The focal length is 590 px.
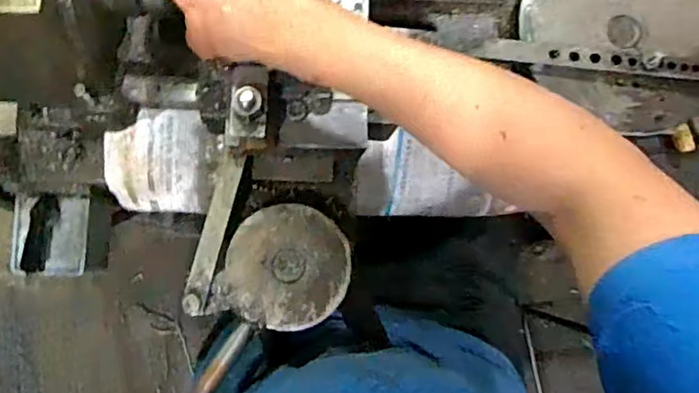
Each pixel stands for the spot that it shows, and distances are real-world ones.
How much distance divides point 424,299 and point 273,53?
0.406 metres

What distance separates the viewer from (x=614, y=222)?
327 mm

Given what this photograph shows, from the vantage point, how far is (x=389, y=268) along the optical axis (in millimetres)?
705

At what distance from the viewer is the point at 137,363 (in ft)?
4.176

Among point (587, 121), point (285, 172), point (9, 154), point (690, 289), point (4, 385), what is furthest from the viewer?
point (4, 385)

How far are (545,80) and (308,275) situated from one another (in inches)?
10.99

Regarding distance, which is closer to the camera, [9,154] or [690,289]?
[690,289]

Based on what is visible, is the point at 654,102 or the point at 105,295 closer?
the point at 654,102

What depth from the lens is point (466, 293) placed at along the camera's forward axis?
70.5 cm

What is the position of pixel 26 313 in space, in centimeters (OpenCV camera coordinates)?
(-73.1, 26.7, 126.8)

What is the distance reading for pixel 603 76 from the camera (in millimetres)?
561

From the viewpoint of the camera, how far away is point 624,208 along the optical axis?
326 millimetres

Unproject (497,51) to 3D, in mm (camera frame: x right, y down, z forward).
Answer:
(130, -130, 552)

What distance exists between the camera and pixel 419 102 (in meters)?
0.367

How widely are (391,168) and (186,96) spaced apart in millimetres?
238

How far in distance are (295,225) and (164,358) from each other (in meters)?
0.950

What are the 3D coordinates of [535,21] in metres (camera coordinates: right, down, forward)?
(0.168, -0.161, 0.567)

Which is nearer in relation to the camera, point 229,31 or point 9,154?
point 229,31

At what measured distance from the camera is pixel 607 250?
0.329 m

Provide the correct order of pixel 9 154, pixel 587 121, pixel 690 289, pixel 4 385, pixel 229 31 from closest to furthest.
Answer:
pixel 690 289
pixel 587 121
pixel 229 31
pixel 9 154
pixel 4 385

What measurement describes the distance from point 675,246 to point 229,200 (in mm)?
305

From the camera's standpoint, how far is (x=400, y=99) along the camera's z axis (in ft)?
1.219
